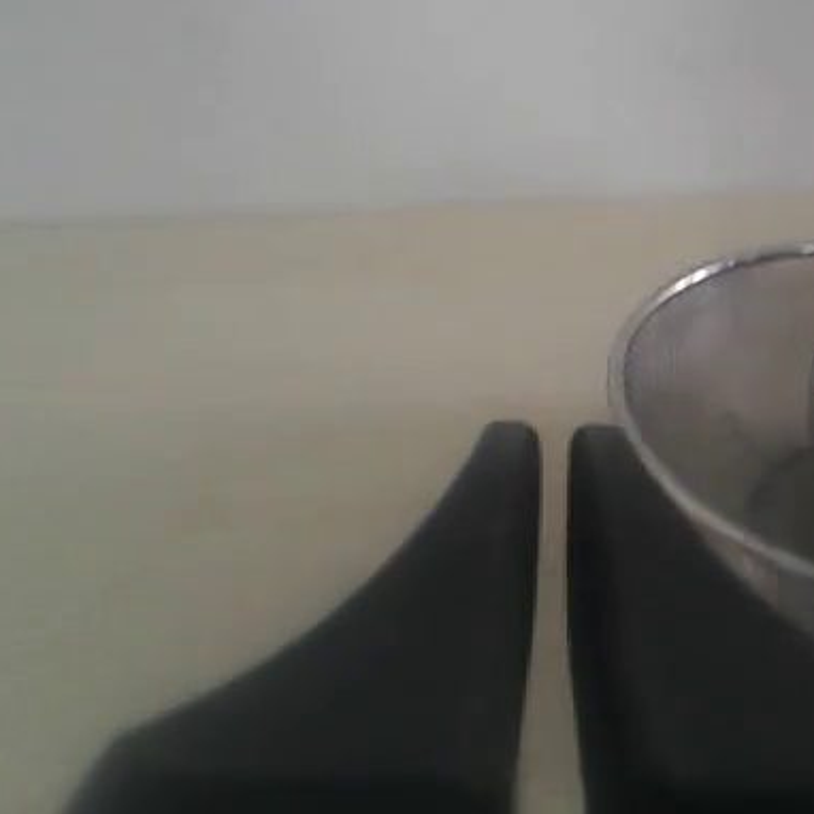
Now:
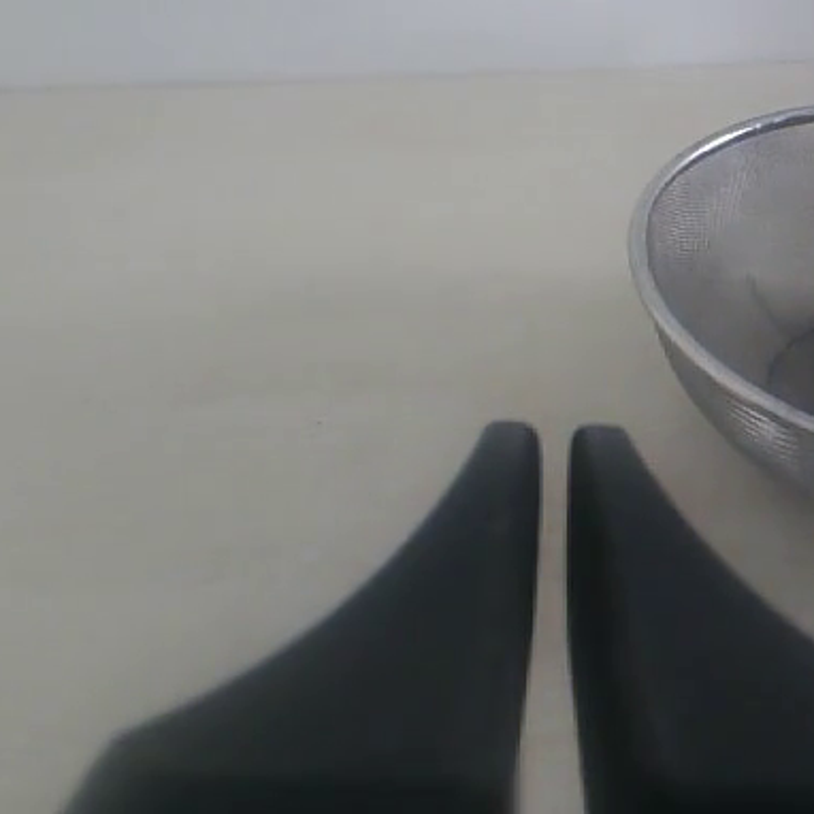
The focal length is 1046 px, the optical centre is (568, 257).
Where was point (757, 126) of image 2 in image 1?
[730, 263]
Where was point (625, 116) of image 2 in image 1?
[604, 249]
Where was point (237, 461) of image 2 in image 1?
[214, 603]
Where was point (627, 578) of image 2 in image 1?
on the gripper
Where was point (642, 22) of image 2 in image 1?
[619, 160]
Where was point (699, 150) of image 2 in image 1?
[675, 287]
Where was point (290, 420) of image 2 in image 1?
[269, 560]
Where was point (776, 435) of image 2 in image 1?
[754, 570]
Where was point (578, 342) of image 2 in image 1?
hidden
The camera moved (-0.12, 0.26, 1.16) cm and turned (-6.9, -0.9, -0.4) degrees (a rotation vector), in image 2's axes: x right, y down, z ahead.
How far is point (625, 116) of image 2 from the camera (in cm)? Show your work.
In image 1: (604, 249)
Lens distortion: small
Corrected for the turn = (604, 249) rotated by (6.9, 0.9, 0.4) degrees = (621, 123)
Disparity in y = 123 − 116 = 7 px, too small to triangulate
Depth ≈ 64.2 cm
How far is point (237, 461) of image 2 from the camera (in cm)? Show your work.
In image 1: (214, 603)
Lens distortion: small
Corrected for the turn = (214, 603) rotated by (6.9, 0.9, 0.4) degrees = (241, 464)
Disparity in x = 241 − 237 = 4 px, too small to triangulate
Depth ≈ 39.7 cm
